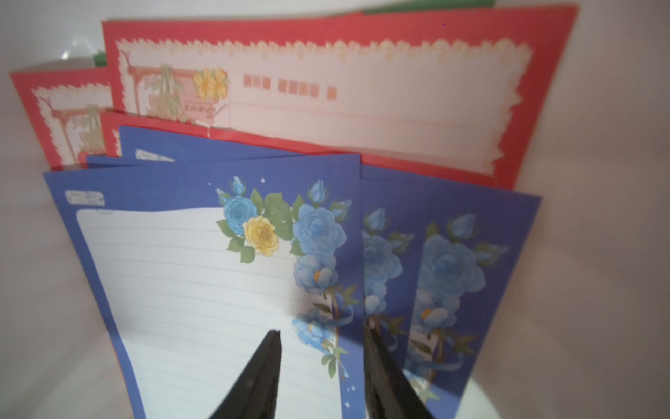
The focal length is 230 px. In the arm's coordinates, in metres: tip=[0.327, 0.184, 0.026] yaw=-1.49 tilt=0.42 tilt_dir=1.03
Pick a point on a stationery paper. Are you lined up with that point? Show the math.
Stationery paper: pixel (203, 289)
Going straight down, the gripper lands at: (334, 323)
Offset right in the image: about -0.068 m
Offset up in the image: about 0.006 m
Image right, in the arm's axes = (cos(yaw), sin(yaw)) = (cos(-1.49), sin(-1.49)) = (0.081, -0.997)
Image up, in the arm's axes = (-sin(yaw), cos(yaw)) = (0.997, 0.081)
Move = offset right * image right + offset up * image up = -0.068 * (0.081, -0.997) + 0.006 * (0.997, 0.081) = (0.000, 0.068) m
Goal = tip + move = (0.327, 0.184) + (0.000, 0.068) = (0.327, 0.252) m
Distance to move = sqrt(0.000^2 + 0.068^2) = 0.068 m
Lined up (within 0.02 m)? 0.068 >= 0.02, so no
